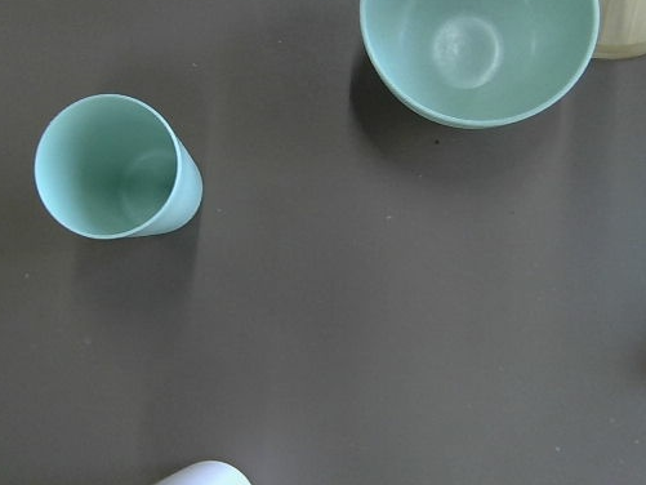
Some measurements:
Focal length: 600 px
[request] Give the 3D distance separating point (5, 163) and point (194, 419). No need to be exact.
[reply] 211 millimetres
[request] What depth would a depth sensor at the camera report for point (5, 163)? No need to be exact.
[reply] 402 millimetres
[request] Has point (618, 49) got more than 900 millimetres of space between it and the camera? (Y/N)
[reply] N
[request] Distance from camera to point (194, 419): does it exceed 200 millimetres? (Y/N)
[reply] Y
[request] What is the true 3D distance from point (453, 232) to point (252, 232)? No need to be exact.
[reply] 129 millimetres
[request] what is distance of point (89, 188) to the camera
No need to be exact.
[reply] 359 millimetres
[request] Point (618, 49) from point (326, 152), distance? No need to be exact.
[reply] 198 millimetres
